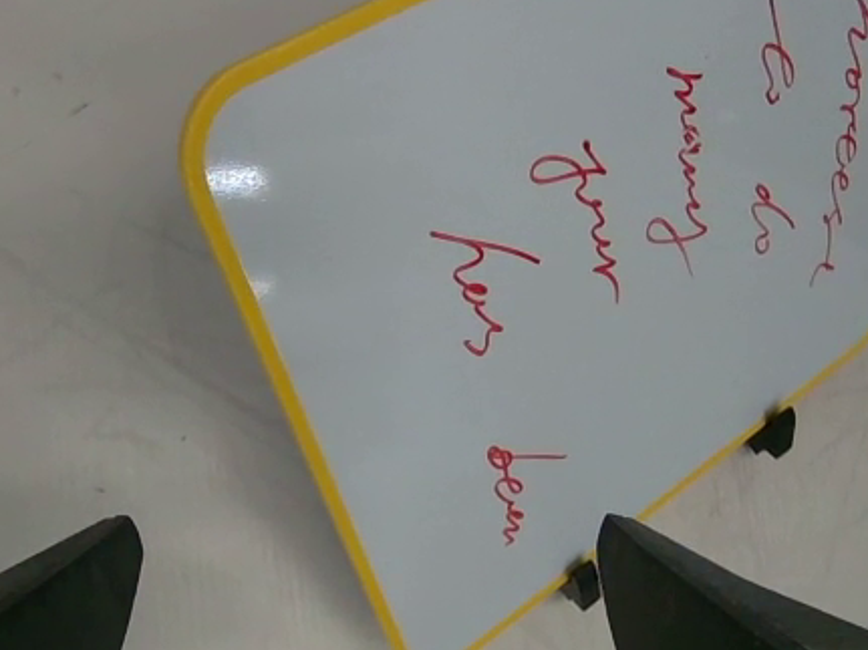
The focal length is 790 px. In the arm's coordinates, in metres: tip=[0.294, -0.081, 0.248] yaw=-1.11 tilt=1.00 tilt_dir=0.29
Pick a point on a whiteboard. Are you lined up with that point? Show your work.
Whiteboard: pixel (556, 212)
Where the gripper would land if lowered vertically: (252, 522)
Offset right in the picture: about 0.094 m
Offset up in the picture: about 0.111 m
Picture right, in the arm's axes = (cos(yaw), sin(yaw)) = (cos(-1.11), sin(-1.11)) = (0.445, -0.896)
Picture up, in the arm's axes = (-sin(yaw), cos(yaw)) = (0.896, 0.445)
Move = offset right * picture right + offset up * picture up = 0.094 * (0.445, -0.896) + 0.111 * (0.896, 0.445) = (0.141, -0.035) m
New position = tip + move = (0.294, -0.081) + (0.141, -0.035) = (0.435, -0.116) m
Length of the move = sqrt(0.141^2 + (-0.035)^2) = 0.145 m
Lined up (within 0.02 m)? 0.145 >= 0.02, so no
